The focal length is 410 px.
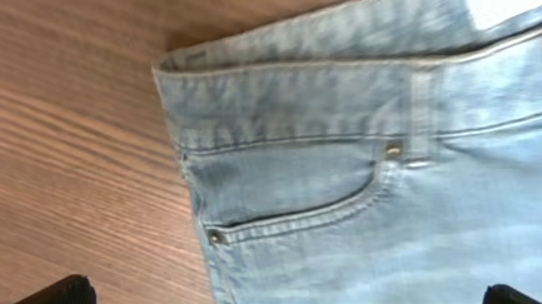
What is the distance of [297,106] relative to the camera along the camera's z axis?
206 mm

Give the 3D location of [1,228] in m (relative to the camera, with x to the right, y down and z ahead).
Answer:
(-0.169, 0.048, 0.262)

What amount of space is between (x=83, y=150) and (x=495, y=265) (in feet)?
0.804

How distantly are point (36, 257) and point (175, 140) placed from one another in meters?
0.134

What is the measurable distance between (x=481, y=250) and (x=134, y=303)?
22.3 cm

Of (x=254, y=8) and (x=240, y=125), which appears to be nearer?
(x=254, y=8)

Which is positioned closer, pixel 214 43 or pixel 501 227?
pixel 214 43

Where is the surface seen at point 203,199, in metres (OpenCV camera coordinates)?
(-0.038, 0.027, 0.236)

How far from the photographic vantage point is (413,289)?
0.801 ft

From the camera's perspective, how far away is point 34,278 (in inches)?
10.92

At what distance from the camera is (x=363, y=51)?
0.190 metres

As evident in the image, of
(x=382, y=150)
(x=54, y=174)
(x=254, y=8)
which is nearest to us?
(x=254, y=8)

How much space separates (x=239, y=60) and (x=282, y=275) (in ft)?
0.439

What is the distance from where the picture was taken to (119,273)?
26.6cm

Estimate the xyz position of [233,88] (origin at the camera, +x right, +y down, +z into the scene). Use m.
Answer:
(-0.019, -0.032, 0.206)

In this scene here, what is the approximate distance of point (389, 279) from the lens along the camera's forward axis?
243 mm

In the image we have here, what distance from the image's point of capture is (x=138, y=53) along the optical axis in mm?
204

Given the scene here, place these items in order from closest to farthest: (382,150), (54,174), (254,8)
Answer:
(254,8)
(382,150)
(54,174)

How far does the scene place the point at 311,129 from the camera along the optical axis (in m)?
0.210

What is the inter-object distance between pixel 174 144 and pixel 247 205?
0.174ft

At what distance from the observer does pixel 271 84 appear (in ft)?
0.665

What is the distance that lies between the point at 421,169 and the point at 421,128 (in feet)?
0.077
